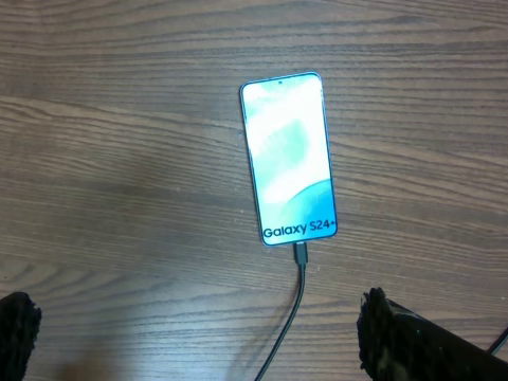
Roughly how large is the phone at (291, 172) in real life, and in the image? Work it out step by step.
Actual size: about 15.7 cm
Opposite edges: (279, 77), (301, 241)
Size in the image = sqrt((301 - 279)^2 + (241 - 77)^2) = 165 px
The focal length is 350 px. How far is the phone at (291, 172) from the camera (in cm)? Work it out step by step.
Depth = focal length * actual size / size in the image = 350 * 15.7 / 165 = 33.3 cm
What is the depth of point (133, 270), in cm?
34.6
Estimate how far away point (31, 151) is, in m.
0.331
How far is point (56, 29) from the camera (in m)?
0.318
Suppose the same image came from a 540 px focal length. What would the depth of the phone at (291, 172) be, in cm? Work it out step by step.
Depth = focal length * actual size / size in the image = 540 * 15.7 / 165 = 51.4 cm
